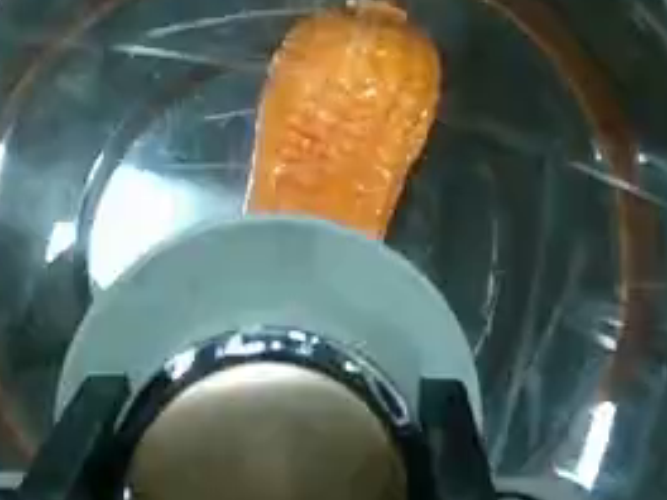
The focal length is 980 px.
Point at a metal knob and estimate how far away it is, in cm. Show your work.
Location: (271, 483)
Edge pixels: (127, 496), (405, 496)
Size in pixels = 405 − 127 = 278 px
True size ≈ 3.5 cm
Distance = focal length × true size / size in pixels = 980 × 3.5 / 278 = 12.3 cm
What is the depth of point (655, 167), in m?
0.21
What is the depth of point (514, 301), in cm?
23.0
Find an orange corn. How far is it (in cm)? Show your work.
Location: (349, 114)
Edge pixels: (261, 92), (431, 129)
Size in pixels = √((431 − 261)² + (129 − 92)²) = 174 px
True size ≈ 4.3 cm
Distance = focal length × true size / size in pixels = 980 × 4.3 / 174 = 24.2 cm
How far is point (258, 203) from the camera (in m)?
0.24
